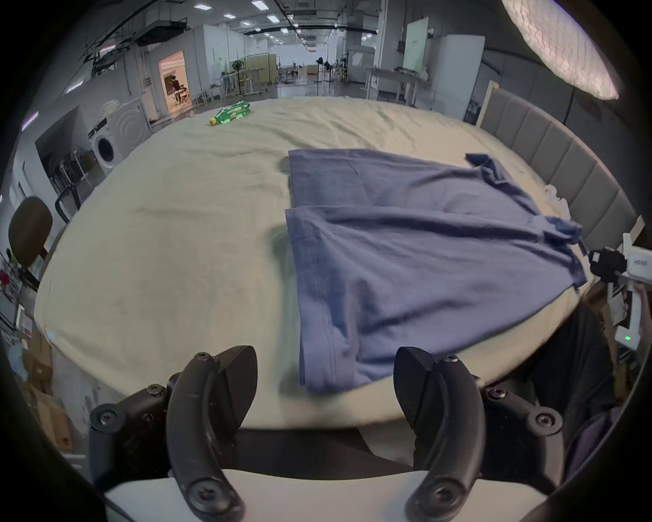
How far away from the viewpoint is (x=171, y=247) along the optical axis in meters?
0.184

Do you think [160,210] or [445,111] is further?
[445,111]

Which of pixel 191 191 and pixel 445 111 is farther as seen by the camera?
pixel 445 111

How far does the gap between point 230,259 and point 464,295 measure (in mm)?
241

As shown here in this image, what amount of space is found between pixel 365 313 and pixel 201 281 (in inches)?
6.11

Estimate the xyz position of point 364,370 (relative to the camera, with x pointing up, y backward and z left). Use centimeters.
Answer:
(-8.2, -12.9, -2.9)

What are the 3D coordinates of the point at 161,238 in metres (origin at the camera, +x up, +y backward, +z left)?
(0.030, -0.192, 0.215)

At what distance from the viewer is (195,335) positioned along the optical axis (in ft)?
0.442

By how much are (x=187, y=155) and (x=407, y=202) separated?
1.569 ft

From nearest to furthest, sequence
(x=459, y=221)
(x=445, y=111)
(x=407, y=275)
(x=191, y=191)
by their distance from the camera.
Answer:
(x=407, y=275), (x=459, y=221), (x=191, y=191), (x=445, y=111)

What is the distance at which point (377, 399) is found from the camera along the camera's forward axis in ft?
0.387

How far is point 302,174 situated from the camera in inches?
10.20

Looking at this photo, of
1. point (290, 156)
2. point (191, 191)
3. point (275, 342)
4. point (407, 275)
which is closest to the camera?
point (275, 342)

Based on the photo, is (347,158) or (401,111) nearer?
(347,158)

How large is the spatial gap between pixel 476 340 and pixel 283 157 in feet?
1.214

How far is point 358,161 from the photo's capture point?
0.947ft

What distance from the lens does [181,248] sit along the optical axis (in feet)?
0.607

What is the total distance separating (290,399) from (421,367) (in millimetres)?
97

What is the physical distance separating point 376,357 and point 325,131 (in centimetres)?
45.3

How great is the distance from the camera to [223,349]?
13.2 centimetres

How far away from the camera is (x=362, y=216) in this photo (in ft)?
0.657

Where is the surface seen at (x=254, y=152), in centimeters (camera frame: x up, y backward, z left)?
(20.6, -31.2, 13.6)

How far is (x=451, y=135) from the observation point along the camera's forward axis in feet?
1.686
